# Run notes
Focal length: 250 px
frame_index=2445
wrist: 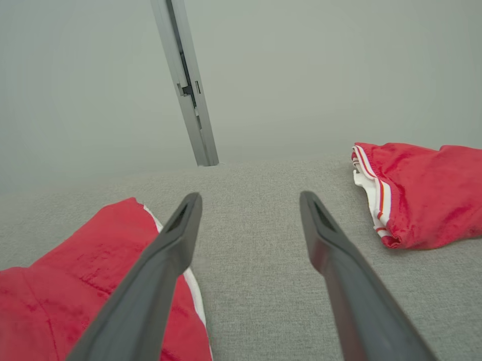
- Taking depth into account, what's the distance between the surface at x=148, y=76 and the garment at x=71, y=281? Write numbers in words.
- Sixty-three centimetres.
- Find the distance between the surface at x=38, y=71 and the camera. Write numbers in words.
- Seventy-two centimetres.
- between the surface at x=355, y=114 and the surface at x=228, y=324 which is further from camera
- The surface at x=355, y=114.
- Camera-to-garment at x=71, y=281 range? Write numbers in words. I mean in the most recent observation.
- Twenty-two centimetres.
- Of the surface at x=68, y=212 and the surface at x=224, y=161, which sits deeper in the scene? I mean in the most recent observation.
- The surface at x=224, y=161.
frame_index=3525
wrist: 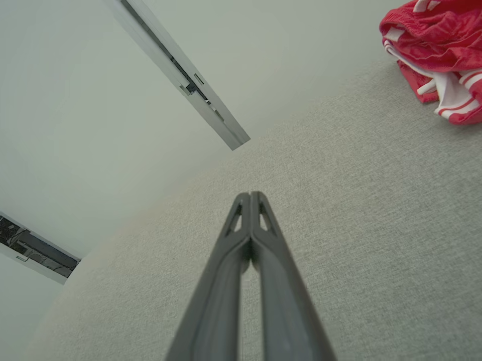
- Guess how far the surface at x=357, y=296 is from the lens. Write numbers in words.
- Seventeen centimetres.
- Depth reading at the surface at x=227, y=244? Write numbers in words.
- Eight centimetres.
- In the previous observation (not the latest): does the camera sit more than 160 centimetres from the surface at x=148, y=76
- Nope.
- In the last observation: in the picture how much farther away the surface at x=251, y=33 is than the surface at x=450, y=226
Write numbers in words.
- Forty-seven centimetres.
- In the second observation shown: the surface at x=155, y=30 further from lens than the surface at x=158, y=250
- Yep.
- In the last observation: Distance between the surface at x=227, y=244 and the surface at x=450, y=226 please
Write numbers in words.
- Seventeen centimetres.
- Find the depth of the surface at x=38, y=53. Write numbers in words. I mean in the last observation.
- Sixty-seven centimetres.
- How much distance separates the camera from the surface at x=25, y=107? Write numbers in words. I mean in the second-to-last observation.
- Seventy-eight centimetres.
